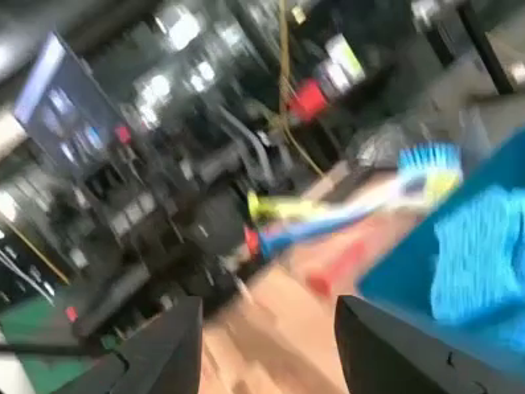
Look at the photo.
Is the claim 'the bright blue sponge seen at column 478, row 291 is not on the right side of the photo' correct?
no

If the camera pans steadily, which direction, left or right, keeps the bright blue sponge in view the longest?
right

